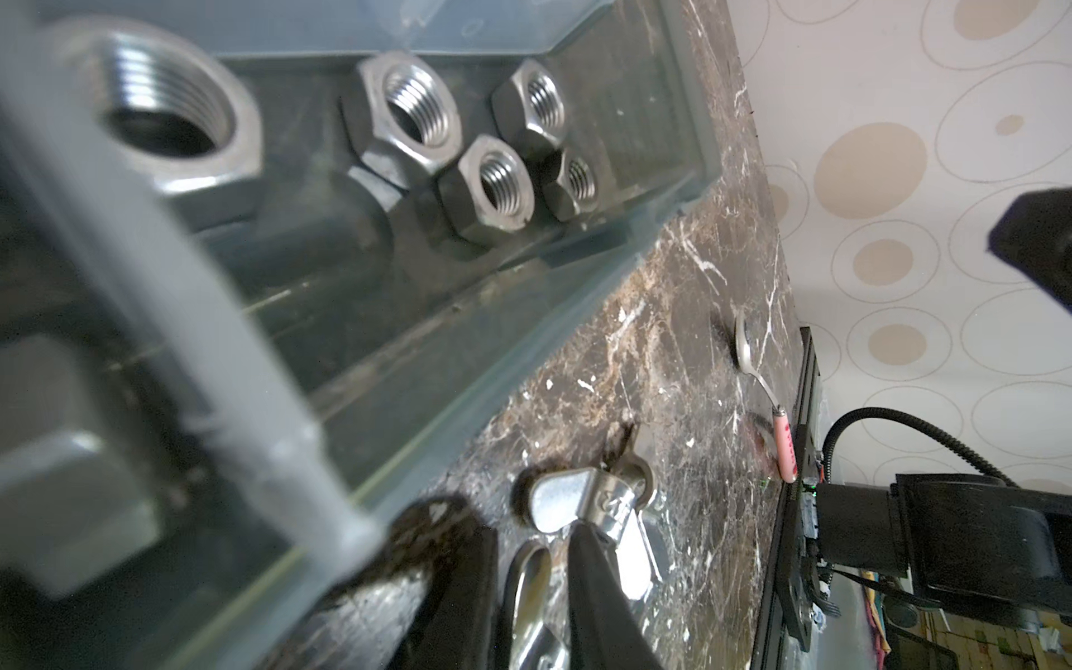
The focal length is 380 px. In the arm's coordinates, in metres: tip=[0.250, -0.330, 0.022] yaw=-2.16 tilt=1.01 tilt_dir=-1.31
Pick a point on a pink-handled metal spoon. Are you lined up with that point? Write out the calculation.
Pink-handled metal spoon: at (783, 434)
Going straight down, the gripper lands at: (495, 541)
Error right in the image: about 0.295 m
Error up in the image: about 0.021 m
Image right, in the arm's axes = (cos(yaw), sin(yaw)) = (cos(-2.16), sin(-2.16)) = (-0.556, -0.831)
Image up, in the arm's axes = (-sin(yaw), cos(yaw)) = (0.831, -0.556)
Move = error right * image right + error up * image up = 0.295 * (-0.556, -0.831) + 0.021 * (0.831, -0.556) = (-0.147, -0.257) m
New position = tip + move = (0.250, -0.330) + (-0.147, -0.257) = (0.103, -0.587) m
Distance to move = sqrt((-0.147)^2 + (-0.257)^2) = 0.296 m
Lined up (within 0.02 m)? 0.296 >= 0.02, so no
